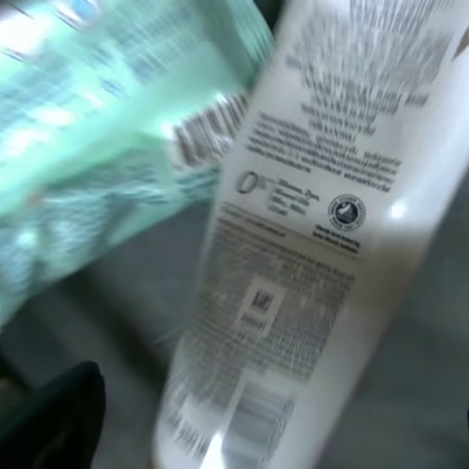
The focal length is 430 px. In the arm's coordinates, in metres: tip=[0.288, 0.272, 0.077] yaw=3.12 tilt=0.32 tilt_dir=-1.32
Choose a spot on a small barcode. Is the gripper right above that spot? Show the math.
Small barcode: pixel (265, 405)
Going straight down, the gripper lands at: (279, 366)
Offset right in the picture ≈ -0.003 m
Offset up in the picture ≈ -0.010 m
Picture right, in the arm's axes = (cos(yaw), sin(yaw)) = (cos(3.12), sin(3.12)) = (-1.000, 0.022)
Picture up, in the arm's axes = (-sin(yaw), cos(yaw)) = (-0.022, -1.000)
Move = offset right * picture right + offset up * picture up = -0.003 * (-1.000, 0.022) + (-0.010) * (-0.022, -1.000) = (0.003, 0.010) m
Target = tip + move = (0.288, 0.272) + (0.003, 0.010) = (0.291, 0.282) m
Distance to move = sqrt(0.003^2 + 0.010^2) = 0.010 m
Lined up (within 0.02 m)? 0.010 < 0.02, so yes
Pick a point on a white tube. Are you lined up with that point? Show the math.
White tube: pixel (391, 72)
Going straight down, the gripper lands at: (279, 366)
Offset right in the picture ≈ 0.025 m
Offset up in the picture ≈ 0.072 m
Picture right, in the arm's axes = (cos(yaw), sin(yaw)) = (cos(3.12), sin(3.12)) = (-1.000, 0.022)
Picture up, in the arm's axes = (-sin(yaw), cos(yaw)) = (-0.022, -1.000)
Move = offset right * picture right + offset up * picture up = 0.025 * (-1.000, 0.022) + 0.072 * (-0.022, -1.000) = (-0.027, -0.071) m
Target = tip + move = (0.288, 0.272) + (-0.027, -0.071) = (0.261, 0.201) m
Distance to move = sqrt((-0.027)^2 + (-0.071)^2) = 0.076 m
Lined up (within 0.02 m)? 0.076 >= 0.02, so no
